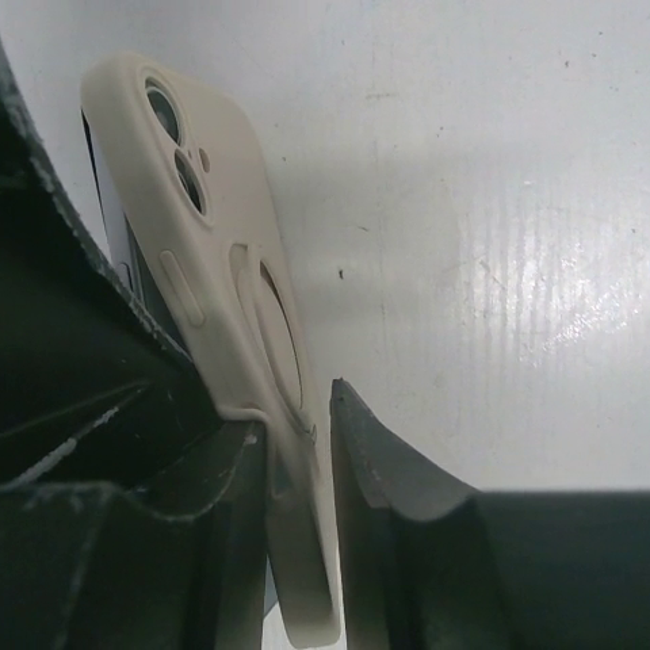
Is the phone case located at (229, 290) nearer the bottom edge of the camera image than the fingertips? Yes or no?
no

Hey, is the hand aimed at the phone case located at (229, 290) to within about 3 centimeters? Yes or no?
no

